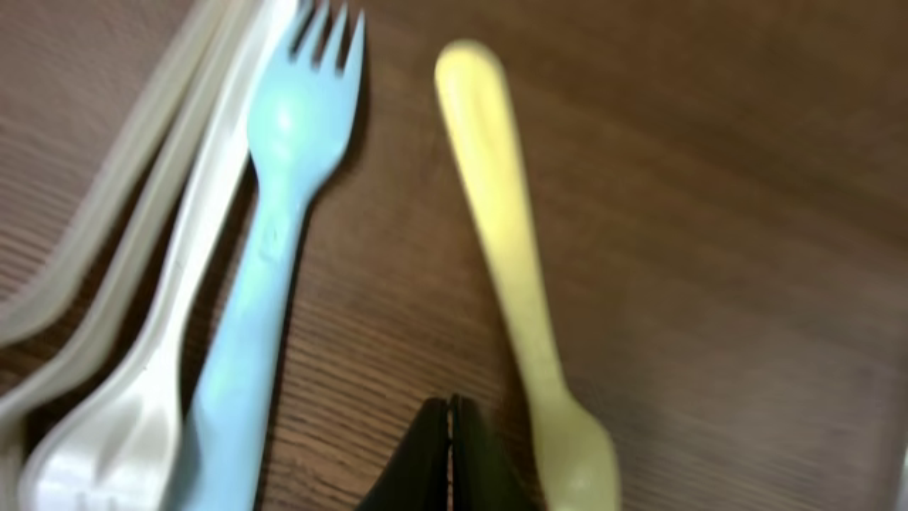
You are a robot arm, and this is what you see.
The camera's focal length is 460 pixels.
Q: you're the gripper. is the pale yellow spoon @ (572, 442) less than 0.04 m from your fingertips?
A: No.
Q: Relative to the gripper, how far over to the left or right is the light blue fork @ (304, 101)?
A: Left: 0.039 m.
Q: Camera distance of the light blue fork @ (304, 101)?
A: Around 0.120 m.
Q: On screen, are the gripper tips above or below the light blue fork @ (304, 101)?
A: Below.
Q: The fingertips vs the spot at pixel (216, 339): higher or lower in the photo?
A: Lower.
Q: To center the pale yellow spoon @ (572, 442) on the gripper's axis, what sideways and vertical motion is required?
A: Right: 0.035 m / down: 0.034 m.
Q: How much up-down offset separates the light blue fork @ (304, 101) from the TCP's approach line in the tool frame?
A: Up: 0.056 m.
